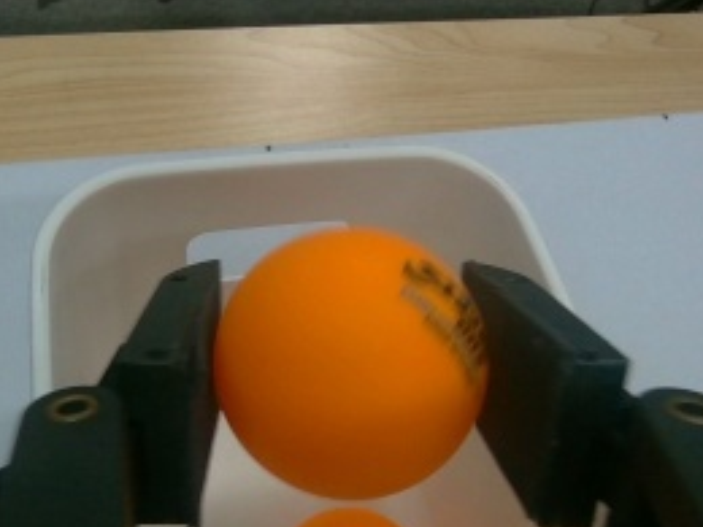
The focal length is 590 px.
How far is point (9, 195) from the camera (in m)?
0.227
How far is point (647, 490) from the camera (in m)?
0.065
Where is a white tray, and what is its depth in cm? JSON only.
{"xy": [63, 222], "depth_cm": 10.9}
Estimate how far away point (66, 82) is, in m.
0.286
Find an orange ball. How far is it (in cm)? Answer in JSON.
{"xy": [347, 360], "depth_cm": 8.0}
